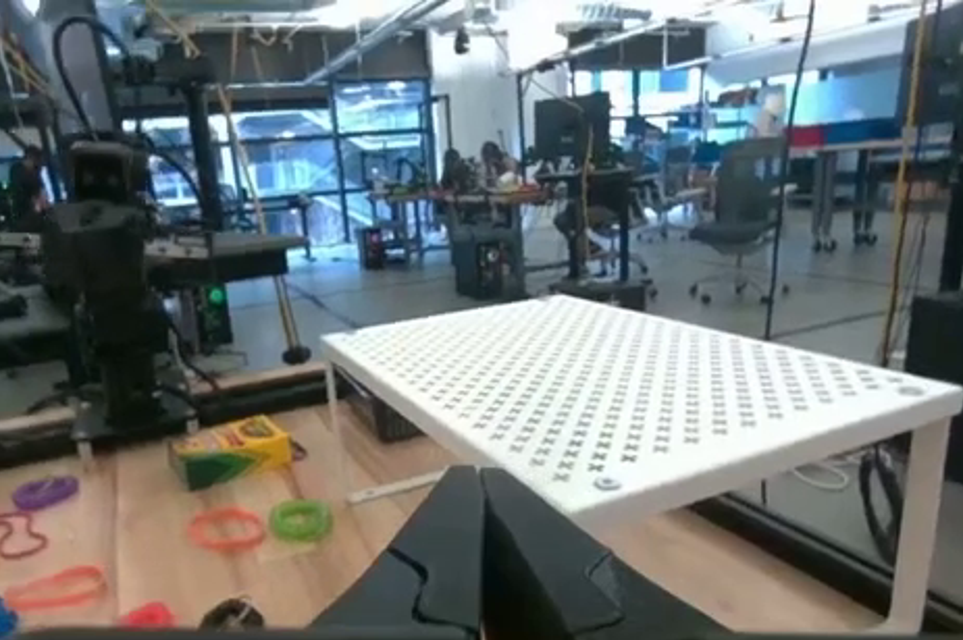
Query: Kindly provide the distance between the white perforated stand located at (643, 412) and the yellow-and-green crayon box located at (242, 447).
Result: 39.6 cm
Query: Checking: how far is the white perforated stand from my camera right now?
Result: 31.0 cm
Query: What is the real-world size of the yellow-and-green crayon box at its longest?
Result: 10.2 cm
